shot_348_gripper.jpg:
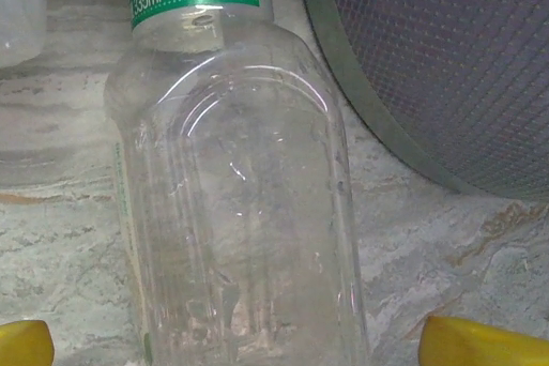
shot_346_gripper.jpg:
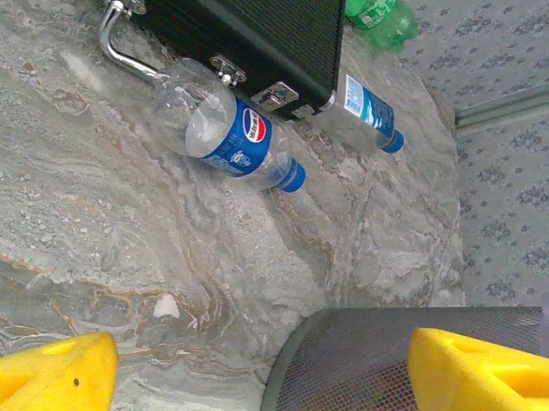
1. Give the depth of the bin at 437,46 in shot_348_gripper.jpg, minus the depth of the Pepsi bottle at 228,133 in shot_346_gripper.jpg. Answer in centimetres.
-14.1 cm
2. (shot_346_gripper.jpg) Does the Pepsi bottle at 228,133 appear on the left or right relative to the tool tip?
left
